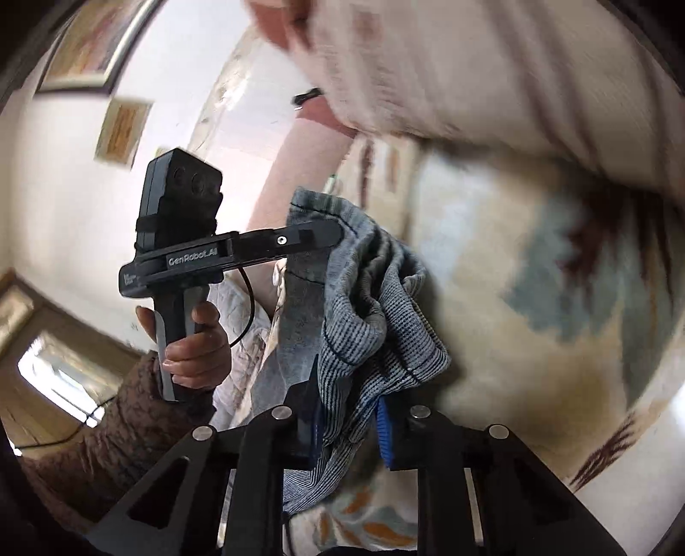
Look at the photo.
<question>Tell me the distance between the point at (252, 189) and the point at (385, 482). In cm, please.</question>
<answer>104.0 centimetres</answer>
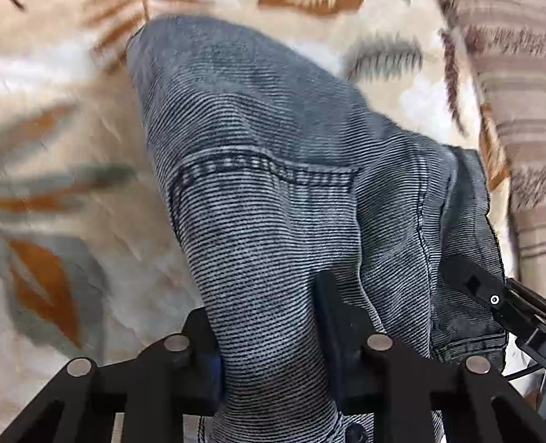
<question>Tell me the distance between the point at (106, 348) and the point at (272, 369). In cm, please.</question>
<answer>9.5 centimetres</answer>
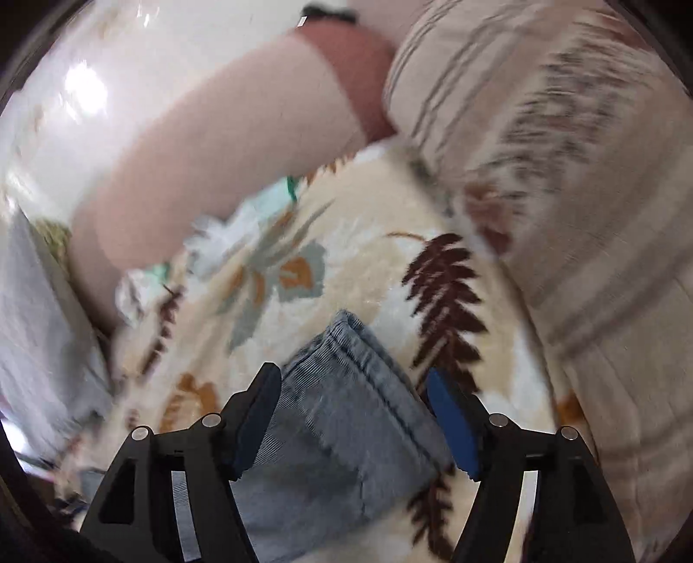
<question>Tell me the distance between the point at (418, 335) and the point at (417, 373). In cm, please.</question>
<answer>2.6 centimetres</answer>
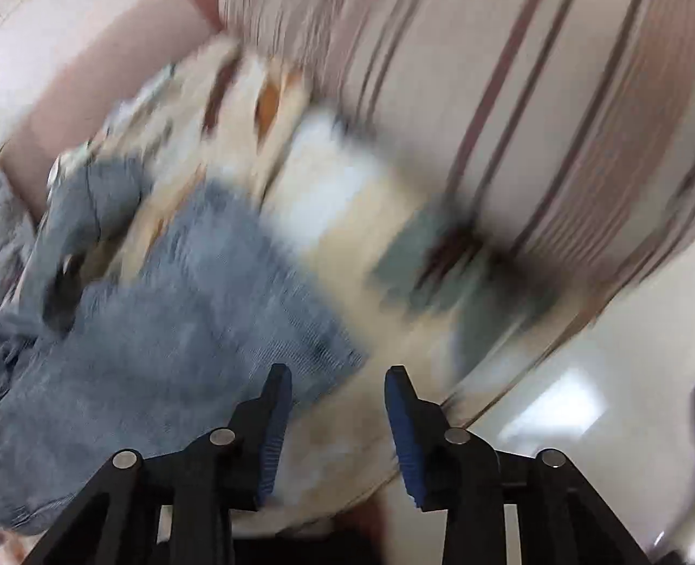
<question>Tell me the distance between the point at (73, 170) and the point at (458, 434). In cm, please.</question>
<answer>75.8 centimetres</answer>
